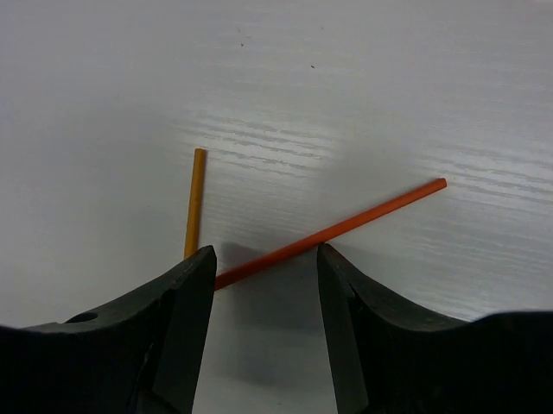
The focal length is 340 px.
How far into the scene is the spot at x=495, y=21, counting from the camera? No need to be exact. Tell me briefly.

13 cm, roughly.

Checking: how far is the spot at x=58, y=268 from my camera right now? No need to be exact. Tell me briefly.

18 cm from the camera.

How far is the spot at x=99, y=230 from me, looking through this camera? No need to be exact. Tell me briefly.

I'd say 17 cm.

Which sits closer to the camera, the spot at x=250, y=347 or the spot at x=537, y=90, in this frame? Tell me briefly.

Looks like the spot at x=537, y=90.

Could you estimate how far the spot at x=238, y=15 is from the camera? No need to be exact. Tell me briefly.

Roughly 15 cm.

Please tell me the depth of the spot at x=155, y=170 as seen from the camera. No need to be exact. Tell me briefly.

That's 16 cm.

